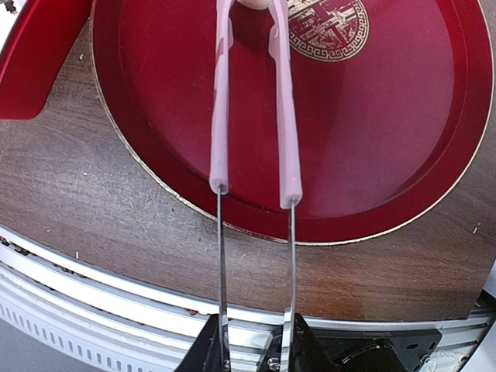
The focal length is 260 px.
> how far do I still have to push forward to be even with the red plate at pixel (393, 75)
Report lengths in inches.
approximately 4.6 in
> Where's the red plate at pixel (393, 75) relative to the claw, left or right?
right
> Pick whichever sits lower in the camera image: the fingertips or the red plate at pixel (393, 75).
the fingertips
